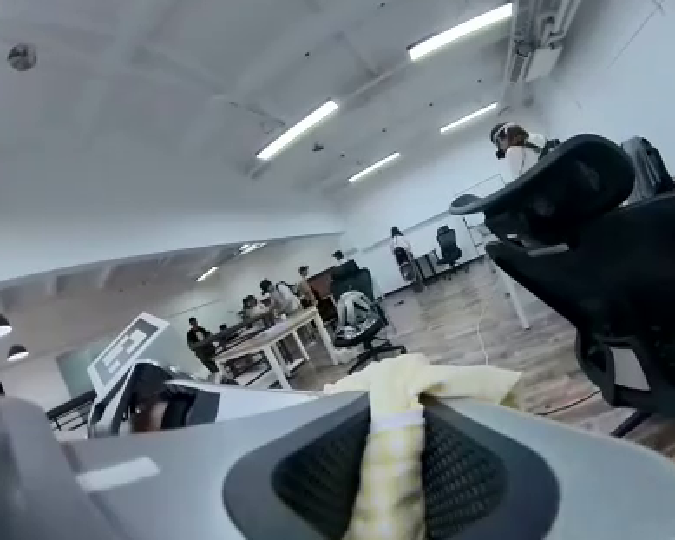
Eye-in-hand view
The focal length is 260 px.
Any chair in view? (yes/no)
yes
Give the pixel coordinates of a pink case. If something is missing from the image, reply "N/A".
N/A
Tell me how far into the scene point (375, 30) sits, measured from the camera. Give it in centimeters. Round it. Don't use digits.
two hundred forty-six centimetres
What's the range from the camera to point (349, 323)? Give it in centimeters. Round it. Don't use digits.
two hundred fifty-two centimetres
